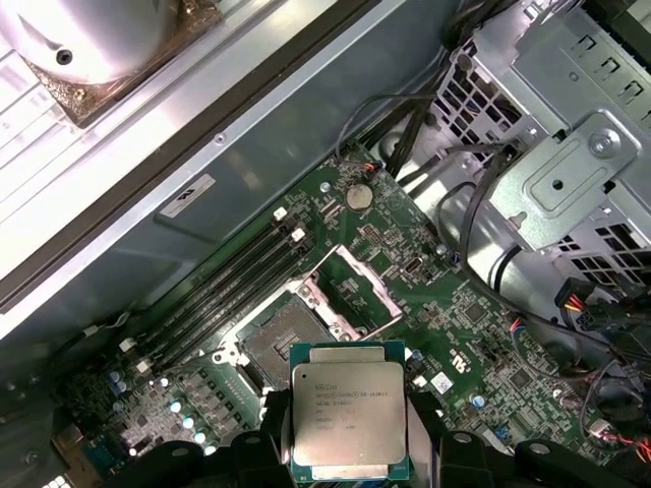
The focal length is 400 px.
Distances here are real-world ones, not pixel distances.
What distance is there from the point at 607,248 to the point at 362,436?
215 millimetres

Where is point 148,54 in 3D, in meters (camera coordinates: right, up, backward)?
(-0.148, 0.163, -0.332)

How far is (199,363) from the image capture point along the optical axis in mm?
303

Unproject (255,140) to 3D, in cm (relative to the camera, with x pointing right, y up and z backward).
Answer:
(-3.2, 5.0, -18.6)

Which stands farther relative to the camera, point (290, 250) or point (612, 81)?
point (290, 250)

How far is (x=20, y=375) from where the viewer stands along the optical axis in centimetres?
24.0

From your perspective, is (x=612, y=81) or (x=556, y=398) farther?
(x=556, y=398)

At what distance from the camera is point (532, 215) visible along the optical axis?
0.225 metres

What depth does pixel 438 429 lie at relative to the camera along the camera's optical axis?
0.119 m

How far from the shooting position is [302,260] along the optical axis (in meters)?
0.307

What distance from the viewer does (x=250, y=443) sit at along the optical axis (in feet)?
0.344

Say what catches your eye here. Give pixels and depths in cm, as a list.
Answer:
- cpu cover (358,288): 30.5 cm

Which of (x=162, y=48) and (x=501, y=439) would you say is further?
(x=162, y=48)

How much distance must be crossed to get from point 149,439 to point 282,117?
259mm

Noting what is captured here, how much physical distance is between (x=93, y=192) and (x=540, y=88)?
0.340m

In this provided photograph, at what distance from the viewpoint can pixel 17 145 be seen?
34.2cm

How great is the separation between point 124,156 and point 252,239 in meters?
0.138

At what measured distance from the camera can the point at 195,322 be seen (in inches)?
11.98
